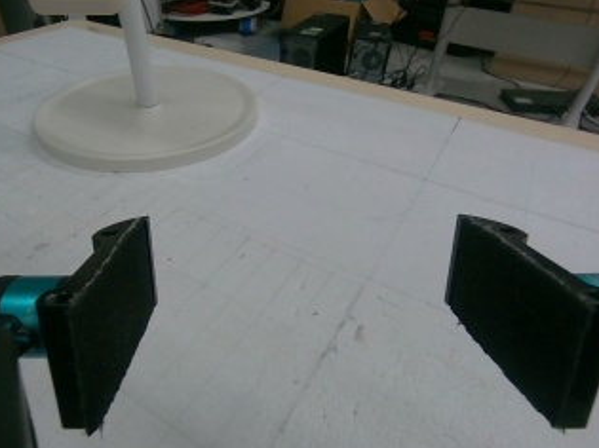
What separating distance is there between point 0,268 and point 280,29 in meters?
3.197

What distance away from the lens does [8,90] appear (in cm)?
42.3

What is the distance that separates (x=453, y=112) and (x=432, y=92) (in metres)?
1.755

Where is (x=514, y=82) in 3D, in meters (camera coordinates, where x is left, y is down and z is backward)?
(-1.170, -0.779, -2.388)

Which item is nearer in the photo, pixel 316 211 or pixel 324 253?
pixel 324 253

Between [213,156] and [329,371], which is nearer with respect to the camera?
[329,371]

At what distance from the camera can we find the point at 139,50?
13.70 inches

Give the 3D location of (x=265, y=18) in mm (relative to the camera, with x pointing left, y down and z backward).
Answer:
(269, -1584, -3155)

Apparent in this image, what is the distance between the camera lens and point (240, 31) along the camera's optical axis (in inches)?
116.04

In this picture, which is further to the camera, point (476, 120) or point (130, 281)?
point (476, 120)

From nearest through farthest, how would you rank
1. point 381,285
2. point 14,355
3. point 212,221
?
point 14,355
point 381,285
point 212,221

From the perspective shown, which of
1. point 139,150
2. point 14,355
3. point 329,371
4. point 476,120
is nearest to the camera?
point 14,355

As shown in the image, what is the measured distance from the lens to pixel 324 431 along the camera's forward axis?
17.6cm

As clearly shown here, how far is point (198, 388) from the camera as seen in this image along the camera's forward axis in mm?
185

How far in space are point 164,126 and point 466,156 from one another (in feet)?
0.860

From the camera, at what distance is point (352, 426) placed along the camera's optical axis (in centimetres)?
17.9

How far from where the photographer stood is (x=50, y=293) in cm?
6.5

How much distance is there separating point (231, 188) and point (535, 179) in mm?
241

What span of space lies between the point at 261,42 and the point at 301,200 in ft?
9.110

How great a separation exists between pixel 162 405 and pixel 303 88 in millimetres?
375

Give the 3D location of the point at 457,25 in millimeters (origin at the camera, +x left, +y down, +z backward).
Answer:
(-678, -863, -1863)

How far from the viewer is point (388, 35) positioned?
1.734 meters

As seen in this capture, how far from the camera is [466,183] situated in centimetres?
33.5
